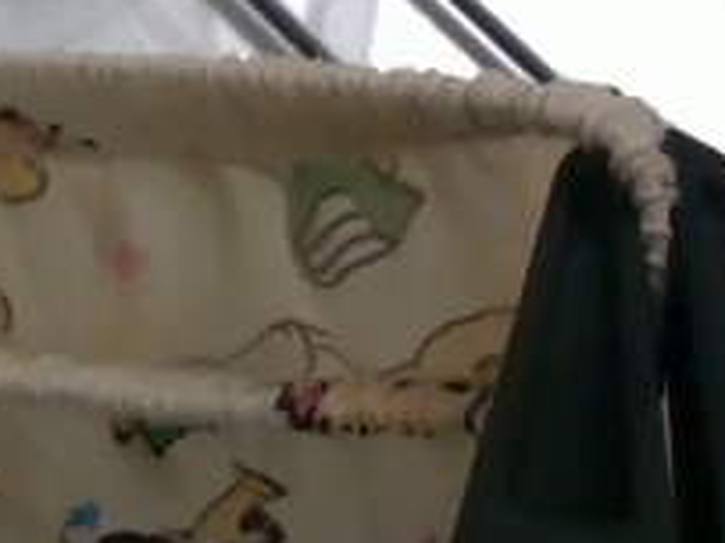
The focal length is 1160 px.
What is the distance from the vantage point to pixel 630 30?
3.524ft

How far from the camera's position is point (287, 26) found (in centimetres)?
102.9

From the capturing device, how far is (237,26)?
1.044 metres

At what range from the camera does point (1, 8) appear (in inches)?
40.29

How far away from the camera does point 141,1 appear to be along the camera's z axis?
1.040 m
